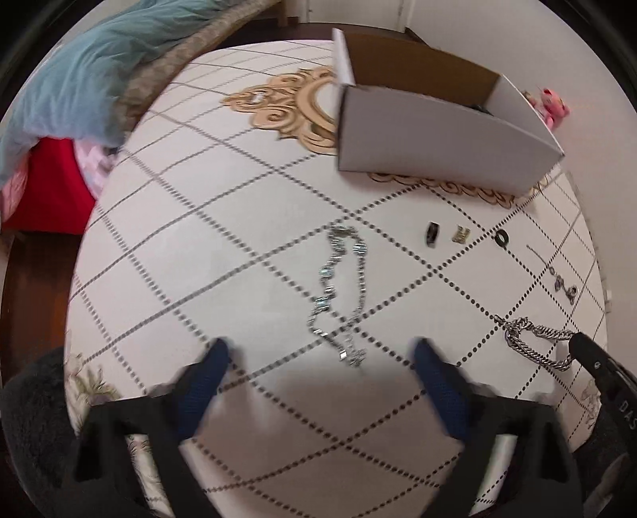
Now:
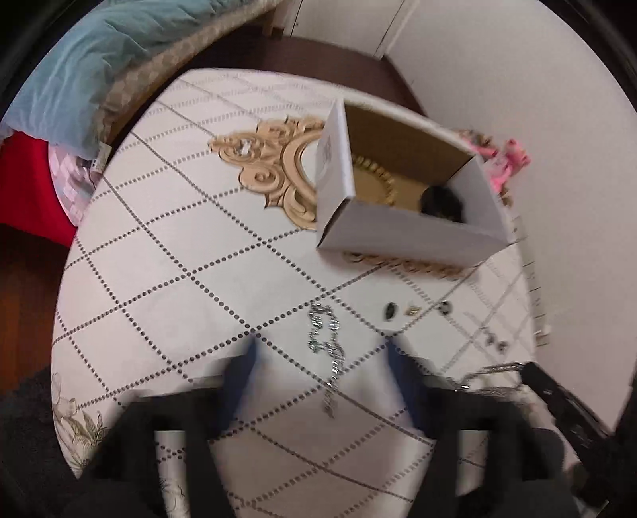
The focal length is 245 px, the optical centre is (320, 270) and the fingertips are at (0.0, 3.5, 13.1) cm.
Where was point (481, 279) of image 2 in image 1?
[539, 212]
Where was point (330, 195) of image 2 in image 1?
[336, 104]
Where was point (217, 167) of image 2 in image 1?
[230, 117]
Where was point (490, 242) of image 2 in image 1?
[538, 150]
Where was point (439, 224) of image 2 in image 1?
[466, 113]
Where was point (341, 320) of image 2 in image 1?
[369, 243]
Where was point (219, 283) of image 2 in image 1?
[226, 214]
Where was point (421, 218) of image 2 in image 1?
[440, 102]
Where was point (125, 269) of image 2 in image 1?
[136, 219]
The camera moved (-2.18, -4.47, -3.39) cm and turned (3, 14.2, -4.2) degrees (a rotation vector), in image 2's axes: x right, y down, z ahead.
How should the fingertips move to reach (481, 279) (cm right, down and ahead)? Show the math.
In image 1: (539, 212)
Lens distortion: too large to triangulate
Estimated depth ≈ 25.0 cm
Right of the camera ≈ 19.5 cm
Down from the camera ≈ 1.0 cm
Offset = (right, down, depth) - fingertips = (19.5, 1.0, 25.0) - (0.0, 3.5, 13.1) = (19.5, -2.5, 11.9) cm
Would closing now pinch that exact spot? no
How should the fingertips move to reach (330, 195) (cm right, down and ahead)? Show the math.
In image 1: (336, 104)
Lens distortion: too large to triangulate
Estimated depth ≈ 17.0 cm
Right of the camera ≈ 0.7 cm
Down from the camera ≈ -5.4 cm
Offset = (right, down, depth) - fingertips = (0.7, -5.4, 17.0) - (0.0, 3.5, 13.1) = (0.7, -8.9, 3.9) cm
Would closing now pinch that exact spot? no
